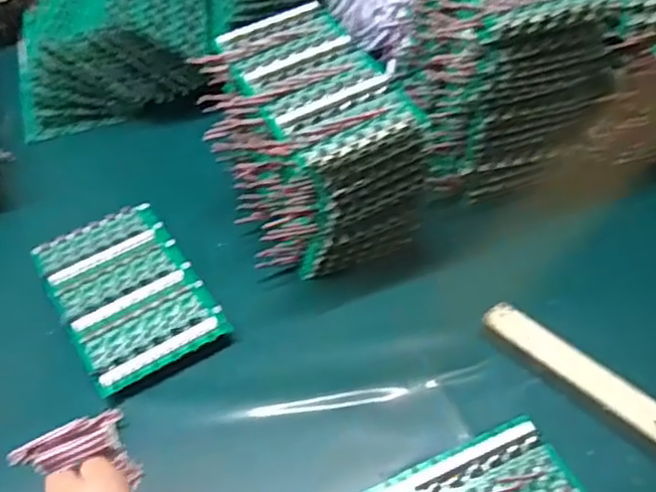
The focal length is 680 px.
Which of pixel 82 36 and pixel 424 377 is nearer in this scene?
pixel 424 377

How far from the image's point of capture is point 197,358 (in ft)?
1.808

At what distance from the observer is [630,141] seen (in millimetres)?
667

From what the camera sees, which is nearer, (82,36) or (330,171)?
(330,171)

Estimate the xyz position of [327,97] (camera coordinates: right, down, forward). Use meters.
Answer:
(0.000, -0.120, 0.547)

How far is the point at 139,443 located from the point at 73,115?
0.416 m

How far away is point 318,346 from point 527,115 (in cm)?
27.6

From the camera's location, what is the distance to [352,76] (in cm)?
55.9

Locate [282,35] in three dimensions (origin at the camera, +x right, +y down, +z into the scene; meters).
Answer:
(-0.040, -0.184, 0.596)

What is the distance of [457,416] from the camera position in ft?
1.664

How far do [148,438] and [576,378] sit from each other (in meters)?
0.315

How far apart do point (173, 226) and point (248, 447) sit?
8.95 inches

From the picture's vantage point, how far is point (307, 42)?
0.590m

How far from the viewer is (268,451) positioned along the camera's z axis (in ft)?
1.655

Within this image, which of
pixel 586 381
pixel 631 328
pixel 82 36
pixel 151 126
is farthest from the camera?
pixel 151 126

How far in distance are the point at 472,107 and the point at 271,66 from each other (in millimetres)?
179

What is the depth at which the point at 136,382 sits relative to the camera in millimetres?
522

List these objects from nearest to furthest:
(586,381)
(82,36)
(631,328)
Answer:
(586,381)
(631,328)
(82,36)

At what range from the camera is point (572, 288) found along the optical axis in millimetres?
584

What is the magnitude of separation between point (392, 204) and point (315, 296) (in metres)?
0.108

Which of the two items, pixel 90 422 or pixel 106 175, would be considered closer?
pixel 90 422

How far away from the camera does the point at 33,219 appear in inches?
26.39

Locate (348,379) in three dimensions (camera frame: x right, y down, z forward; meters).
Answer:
(0.017, 0.108, 0.548)
